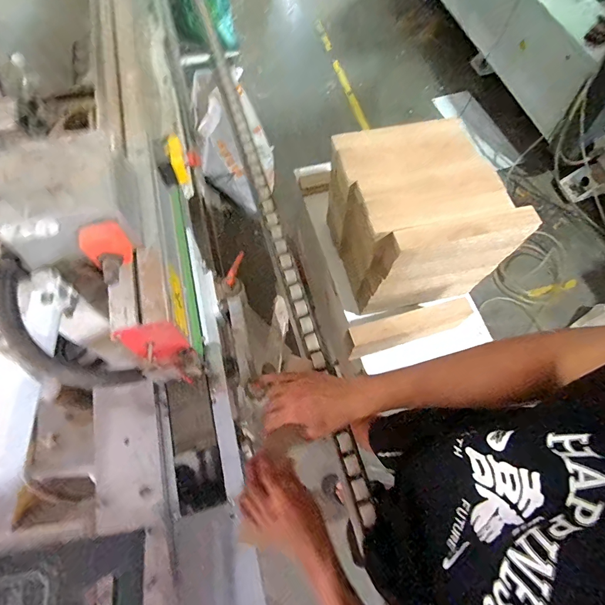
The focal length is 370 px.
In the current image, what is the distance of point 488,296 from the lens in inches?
73.32

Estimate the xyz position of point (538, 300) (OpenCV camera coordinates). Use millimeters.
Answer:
(1206, -10, 1882)

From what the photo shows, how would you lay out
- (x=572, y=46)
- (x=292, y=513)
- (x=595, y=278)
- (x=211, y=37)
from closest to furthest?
1. (x=292, y=513)
2. (x=211, y=37)
3. (x=572, y=46)
4. (x=595, y=278)

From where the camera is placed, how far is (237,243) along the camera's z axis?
69.24 inches

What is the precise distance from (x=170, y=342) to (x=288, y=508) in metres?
0.311

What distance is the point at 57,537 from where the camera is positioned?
0.368 m

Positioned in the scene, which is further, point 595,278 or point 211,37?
point 595,278

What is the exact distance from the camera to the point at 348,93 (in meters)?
2.511

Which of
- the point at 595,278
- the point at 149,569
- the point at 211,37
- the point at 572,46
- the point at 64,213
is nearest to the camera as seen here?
the point at 64,213

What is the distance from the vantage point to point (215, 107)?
1.606 metres

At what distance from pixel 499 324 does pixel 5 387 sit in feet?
6.275

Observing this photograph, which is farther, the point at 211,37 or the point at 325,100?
the point at 325,100

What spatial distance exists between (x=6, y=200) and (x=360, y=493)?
2.356 feet

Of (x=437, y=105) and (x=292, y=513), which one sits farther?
(x=437, y=105)

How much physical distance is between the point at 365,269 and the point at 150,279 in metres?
0.456

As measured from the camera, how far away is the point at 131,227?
537 mm

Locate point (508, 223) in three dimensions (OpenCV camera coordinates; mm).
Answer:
(418, -160, 749)

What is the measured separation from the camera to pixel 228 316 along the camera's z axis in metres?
1.022

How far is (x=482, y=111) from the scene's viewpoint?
7.293 feet

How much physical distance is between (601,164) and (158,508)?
2438 millimetres

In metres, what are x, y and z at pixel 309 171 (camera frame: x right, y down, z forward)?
(0.022, -0.400, 1.130)

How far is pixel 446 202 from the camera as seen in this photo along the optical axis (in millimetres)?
789

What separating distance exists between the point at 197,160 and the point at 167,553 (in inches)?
63.95
